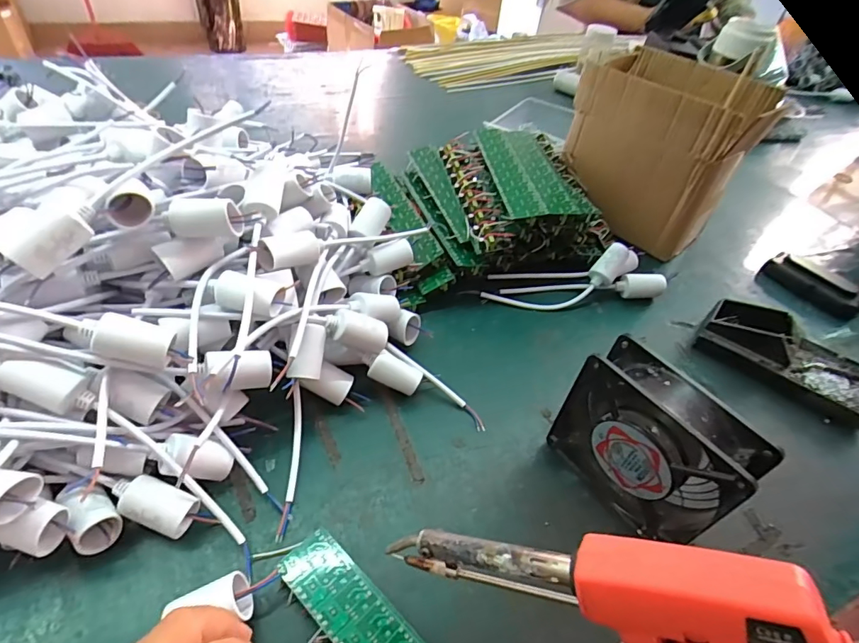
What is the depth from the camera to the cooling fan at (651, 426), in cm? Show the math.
Edge pixels: (585, 359), (755, 493)
Actual size across the line of sight ≈ 15.8 cm
Size in the image = √((755 − 585)² + (493 − 359)²) = 216 px
Focal length ≈ 470 px
Distance = focal length × actual size ÷ size in the image = 470 × 15.8 ÷ 216 = 34.4 cm
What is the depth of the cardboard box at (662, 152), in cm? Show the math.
Edge pixels: (744, 72), (624, 240)
Actual size across the line of sight ≈ 26.7 cm
Size in the image = √((744 − 624)² + (240 − 72)²) = 206 px
Distance = focal length × actual size ÷ size in the image = 470 × 26.7 ÷ 206 = 60.9 cm
